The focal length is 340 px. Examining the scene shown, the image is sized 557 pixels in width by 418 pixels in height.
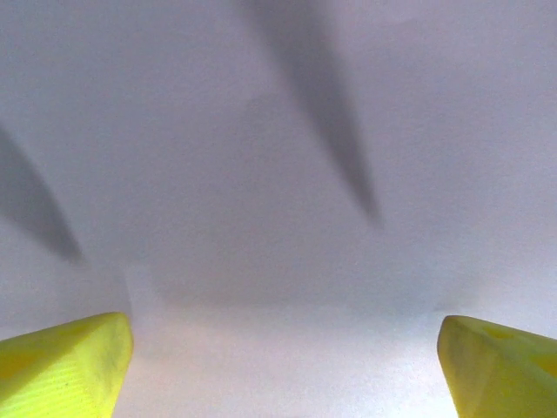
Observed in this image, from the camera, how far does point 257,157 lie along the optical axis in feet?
0.300

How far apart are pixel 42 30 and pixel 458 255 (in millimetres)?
127

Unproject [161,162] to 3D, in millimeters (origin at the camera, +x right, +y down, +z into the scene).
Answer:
(-32, -12, 91)

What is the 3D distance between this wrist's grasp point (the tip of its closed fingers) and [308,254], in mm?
23

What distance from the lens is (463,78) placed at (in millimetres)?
88

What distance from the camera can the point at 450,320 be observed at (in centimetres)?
8.8

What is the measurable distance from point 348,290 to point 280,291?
20mm

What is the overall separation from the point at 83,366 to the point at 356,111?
0.089 m

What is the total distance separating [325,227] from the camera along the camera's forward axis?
9.6 centimetres

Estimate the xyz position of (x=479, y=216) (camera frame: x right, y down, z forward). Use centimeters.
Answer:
(5.8, 0.2, 9.6)

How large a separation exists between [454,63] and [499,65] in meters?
0.012

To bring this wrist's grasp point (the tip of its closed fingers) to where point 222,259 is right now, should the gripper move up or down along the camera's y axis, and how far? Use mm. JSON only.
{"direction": "up", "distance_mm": 20}

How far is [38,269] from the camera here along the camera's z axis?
97 millimetres

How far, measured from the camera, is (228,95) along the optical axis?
0.088 meters

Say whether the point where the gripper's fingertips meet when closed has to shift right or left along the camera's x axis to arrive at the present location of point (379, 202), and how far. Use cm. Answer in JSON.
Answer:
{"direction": "right", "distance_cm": 2.7}

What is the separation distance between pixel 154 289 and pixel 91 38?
2.71 inches

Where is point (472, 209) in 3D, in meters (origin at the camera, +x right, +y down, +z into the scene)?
(0.055, 0.000, 0.095)

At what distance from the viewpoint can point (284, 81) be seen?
8.7 centimetres

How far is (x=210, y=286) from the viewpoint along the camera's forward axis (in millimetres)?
99

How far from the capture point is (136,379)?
105mm

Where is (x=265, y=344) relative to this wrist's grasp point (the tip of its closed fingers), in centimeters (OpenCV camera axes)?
(-0.5, 0.7, 1.0)

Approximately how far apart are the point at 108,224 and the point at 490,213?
108 mm
